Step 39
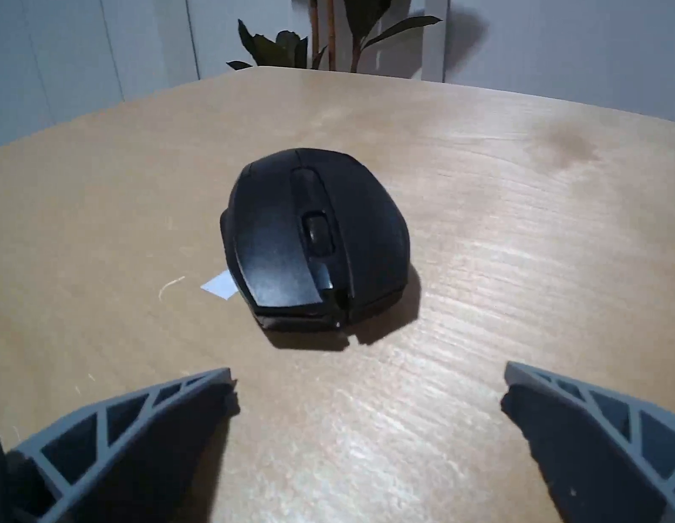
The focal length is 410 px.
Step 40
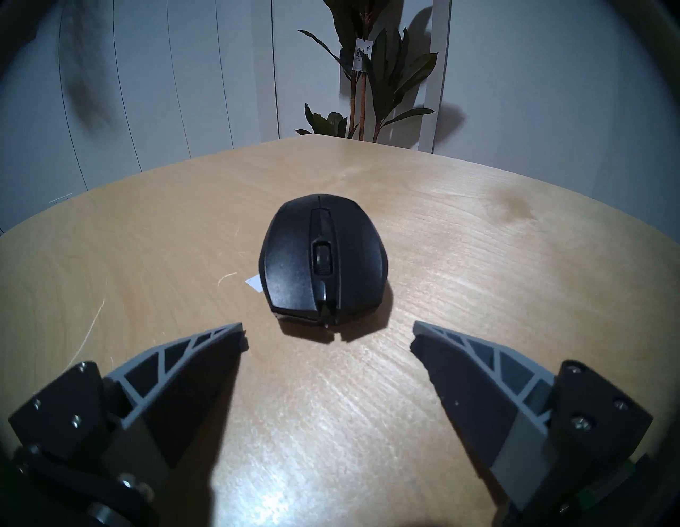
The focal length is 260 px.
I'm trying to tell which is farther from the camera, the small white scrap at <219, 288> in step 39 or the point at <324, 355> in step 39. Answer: the small white scrap at <219, 288> in step 39
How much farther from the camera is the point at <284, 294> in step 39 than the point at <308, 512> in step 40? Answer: 6.1 cm
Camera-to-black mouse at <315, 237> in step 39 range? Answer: about 13.5 cm
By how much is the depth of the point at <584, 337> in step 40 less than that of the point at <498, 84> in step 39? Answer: 118.2 cm
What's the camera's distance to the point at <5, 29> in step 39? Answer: about 156.6 cm
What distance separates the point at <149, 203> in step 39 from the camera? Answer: about 23.1 cm
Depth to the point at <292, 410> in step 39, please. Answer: about 11.4 cm
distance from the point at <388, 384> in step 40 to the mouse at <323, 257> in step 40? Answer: about 6.1 cm
